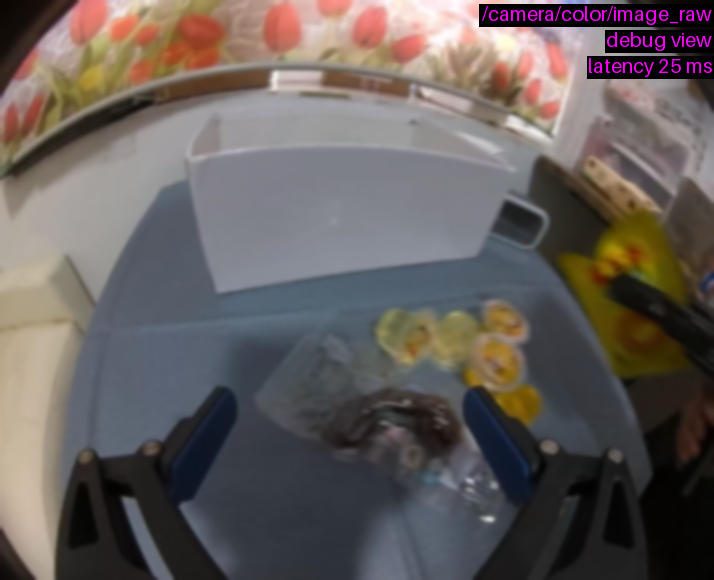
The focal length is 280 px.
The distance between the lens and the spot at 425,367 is 196 millimeters.
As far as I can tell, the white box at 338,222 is 202 millimeters from the camera.
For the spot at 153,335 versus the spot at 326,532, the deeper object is the spot at 153,335.
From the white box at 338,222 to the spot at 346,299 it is 64 millimeters.
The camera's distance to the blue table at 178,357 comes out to 169 millimeters.
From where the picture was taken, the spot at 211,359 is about 174 millimeters away.
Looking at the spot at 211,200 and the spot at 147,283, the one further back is the spot at 147,283.
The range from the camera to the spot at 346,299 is 229 millimeters.
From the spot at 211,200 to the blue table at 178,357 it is 112 millimeters.
